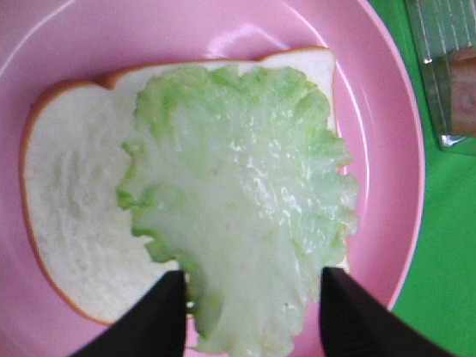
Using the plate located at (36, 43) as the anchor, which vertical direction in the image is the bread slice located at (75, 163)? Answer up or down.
down
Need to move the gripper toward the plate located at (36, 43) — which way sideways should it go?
left
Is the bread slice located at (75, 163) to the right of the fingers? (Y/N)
N
